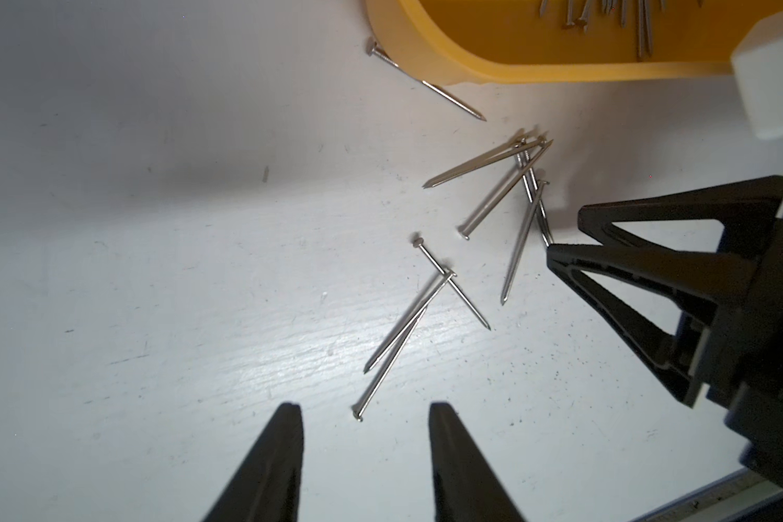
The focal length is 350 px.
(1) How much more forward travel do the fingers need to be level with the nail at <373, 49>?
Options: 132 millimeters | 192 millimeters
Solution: 132 millimeters
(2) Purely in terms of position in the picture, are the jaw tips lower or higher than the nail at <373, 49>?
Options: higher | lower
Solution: lower
